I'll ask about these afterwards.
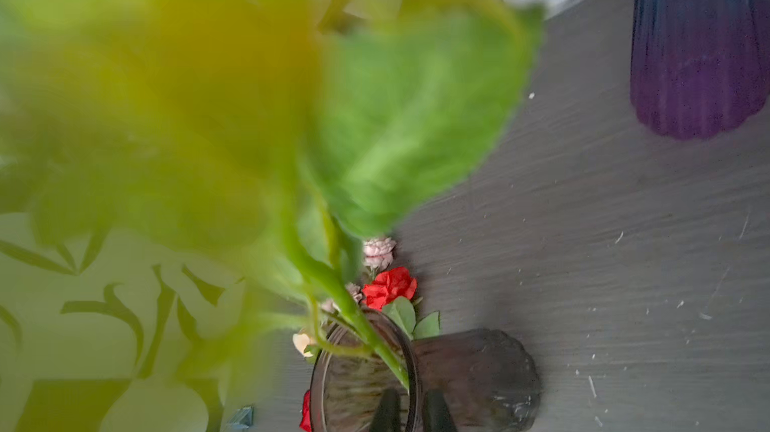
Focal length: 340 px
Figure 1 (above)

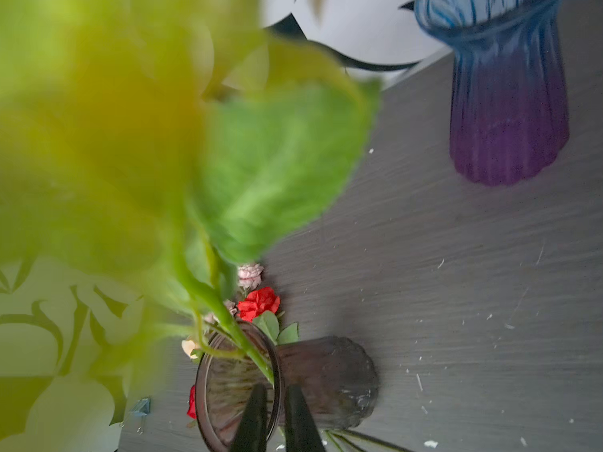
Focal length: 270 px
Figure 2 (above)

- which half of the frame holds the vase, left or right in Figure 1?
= right
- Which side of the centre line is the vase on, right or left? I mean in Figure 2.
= right
